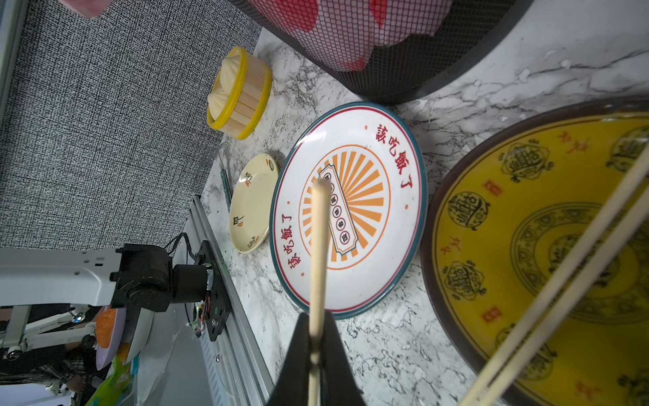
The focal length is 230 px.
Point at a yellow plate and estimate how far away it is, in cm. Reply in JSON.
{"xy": [258, 178], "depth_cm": 40.0}
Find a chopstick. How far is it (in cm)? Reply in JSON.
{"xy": [526, 323], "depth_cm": 11.2}
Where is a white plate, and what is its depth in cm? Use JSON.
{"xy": [359, 148], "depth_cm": 23.9}
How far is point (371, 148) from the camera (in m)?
0.23
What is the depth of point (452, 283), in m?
0.15
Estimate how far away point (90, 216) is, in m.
0.57
